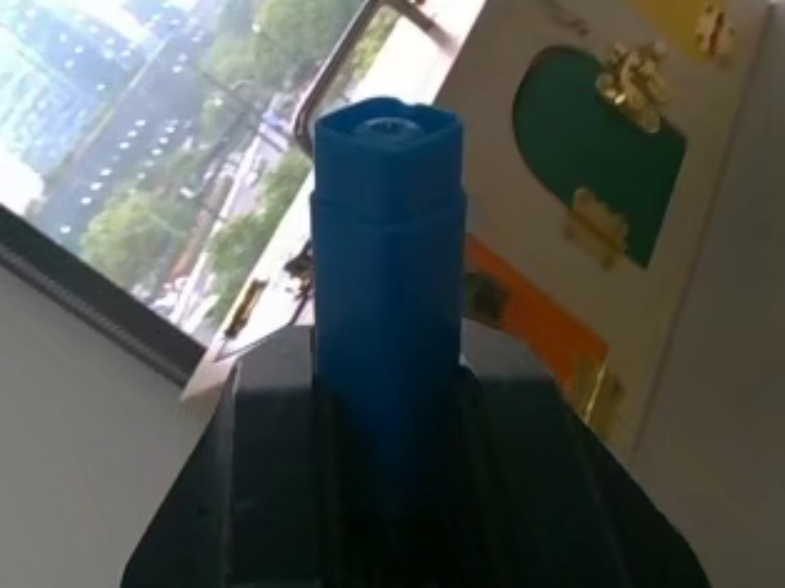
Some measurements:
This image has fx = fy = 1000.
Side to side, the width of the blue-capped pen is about 1.1 cm.
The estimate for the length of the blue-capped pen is 3.4 cm.
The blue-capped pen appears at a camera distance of 7.6 cm.
